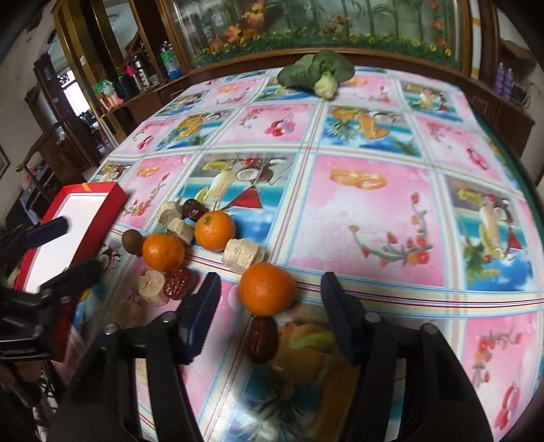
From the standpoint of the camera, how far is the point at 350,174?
186 mm

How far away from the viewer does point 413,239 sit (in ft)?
0.441

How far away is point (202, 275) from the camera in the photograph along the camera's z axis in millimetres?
154

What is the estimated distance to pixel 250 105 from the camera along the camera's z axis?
13.33 inches

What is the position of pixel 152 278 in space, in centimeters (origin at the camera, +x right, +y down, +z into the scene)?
(-9.3, 4.3, 14.3)

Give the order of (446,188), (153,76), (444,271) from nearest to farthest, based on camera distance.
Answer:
(444,271), (446,188), (153,76)

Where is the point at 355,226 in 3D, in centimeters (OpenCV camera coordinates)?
(6.6, 0.2, 15.3)

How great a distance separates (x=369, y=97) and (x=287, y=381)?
1.348ft

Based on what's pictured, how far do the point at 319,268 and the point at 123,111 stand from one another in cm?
232.1

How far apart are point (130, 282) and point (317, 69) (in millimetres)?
395

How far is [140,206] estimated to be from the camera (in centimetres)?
22.8

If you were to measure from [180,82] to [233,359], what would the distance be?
158.4 centimetres

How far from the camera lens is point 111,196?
0.214 metres

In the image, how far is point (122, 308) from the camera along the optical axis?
0.429ft

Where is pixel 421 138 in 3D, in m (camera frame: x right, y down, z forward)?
(0.199, -0.112, 0.203)

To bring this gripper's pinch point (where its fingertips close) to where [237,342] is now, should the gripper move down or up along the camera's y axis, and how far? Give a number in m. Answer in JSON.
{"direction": "down", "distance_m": 0.040}

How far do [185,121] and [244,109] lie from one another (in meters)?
0.131

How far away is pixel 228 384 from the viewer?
0.336 feet

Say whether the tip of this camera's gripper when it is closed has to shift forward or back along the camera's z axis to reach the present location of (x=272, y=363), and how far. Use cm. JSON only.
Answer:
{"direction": "back", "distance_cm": 2.1}

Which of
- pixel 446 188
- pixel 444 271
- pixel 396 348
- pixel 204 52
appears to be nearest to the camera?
pixel 396 348

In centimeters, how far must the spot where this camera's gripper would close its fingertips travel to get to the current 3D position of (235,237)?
5.6

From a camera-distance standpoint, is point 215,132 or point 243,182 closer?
point 243,182

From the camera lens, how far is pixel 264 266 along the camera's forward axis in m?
0.118

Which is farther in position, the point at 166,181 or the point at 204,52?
the point at 204,52

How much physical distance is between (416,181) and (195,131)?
332 millimetres

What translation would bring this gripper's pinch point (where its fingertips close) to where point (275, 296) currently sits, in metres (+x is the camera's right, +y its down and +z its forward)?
(0.002, 0.002, -0.022)

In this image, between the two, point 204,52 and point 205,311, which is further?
point 204,52
